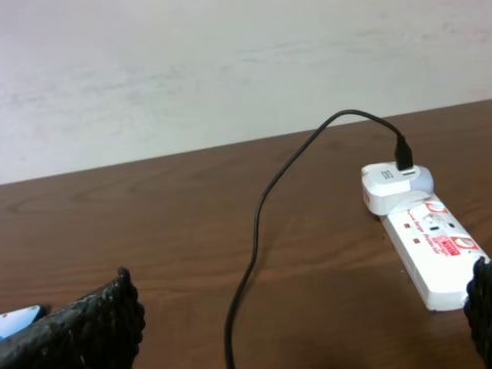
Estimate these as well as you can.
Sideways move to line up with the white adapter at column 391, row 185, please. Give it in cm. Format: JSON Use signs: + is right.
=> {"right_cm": 9.2}
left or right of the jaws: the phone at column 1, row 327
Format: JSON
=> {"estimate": "left"}
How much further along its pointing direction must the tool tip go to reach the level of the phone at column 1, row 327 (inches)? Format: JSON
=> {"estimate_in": 6.1}
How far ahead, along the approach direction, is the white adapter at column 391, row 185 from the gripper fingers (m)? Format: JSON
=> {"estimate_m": 0.228}
